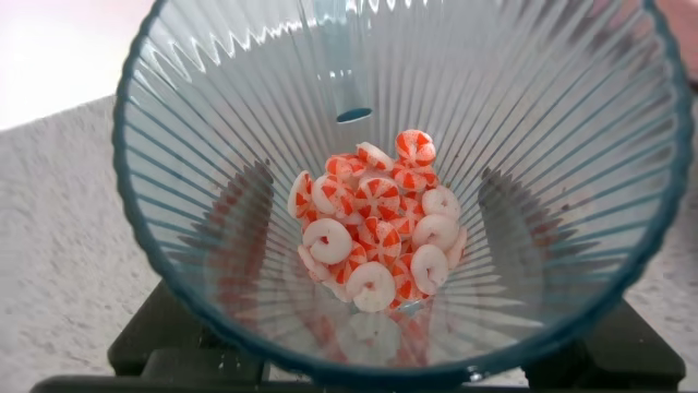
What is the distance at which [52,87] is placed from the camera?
313 millimetres

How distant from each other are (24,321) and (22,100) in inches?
7.73

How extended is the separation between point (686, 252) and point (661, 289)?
0.085 feet

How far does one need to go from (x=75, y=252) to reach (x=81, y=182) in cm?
6.2

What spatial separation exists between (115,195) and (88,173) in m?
0.040

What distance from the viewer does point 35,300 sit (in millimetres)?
268

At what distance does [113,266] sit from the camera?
0.865 ft

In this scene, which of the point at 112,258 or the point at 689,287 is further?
the point at 112,258

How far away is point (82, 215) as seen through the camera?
0.939ft

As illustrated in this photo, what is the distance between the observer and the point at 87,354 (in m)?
0.244

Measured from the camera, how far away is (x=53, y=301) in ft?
0.866

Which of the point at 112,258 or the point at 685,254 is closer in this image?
the point at 685,254

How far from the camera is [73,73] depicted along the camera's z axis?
1.000 feet

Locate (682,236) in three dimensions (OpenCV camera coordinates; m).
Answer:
(0.190, 0.023, 0.195)

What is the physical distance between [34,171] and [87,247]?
107 mm

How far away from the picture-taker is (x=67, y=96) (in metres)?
0.324

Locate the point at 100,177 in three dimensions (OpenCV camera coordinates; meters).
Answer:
(-0.205, -0.015, 0.296)

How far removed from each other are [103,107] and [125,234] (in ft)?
0.444

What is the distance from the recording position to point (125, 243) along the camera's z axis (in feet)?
0.881

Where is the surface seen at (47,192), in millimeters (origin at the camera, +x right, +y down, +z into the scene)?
(-256, -2, 303)
